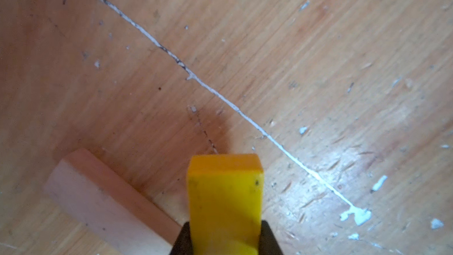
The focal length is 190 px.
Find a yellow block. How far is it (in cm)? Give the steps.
Location: (225, 178)
Edge pixels: (190, 222), (260, 221)
Size in pixels = sqrt((260 - 190)**2 + (222 - 221)**2) = 70 px
Actual size ~ 2.8 cm
Distance from the camera = focal length * actual size / size in pixels = 190 * 2.8 / 70 = 7.6 cm
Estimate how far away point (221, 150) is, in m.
0.106
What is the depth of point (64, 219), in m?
0.120
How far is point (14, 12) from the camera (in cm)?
9.4
